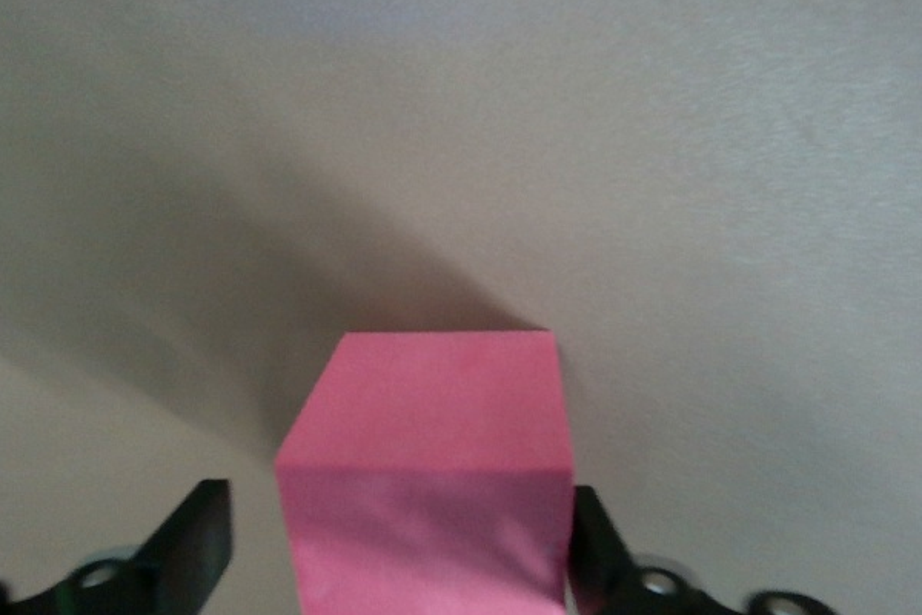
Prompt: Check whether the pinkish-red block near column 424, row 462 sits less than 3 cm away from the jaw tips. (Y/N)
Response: N.

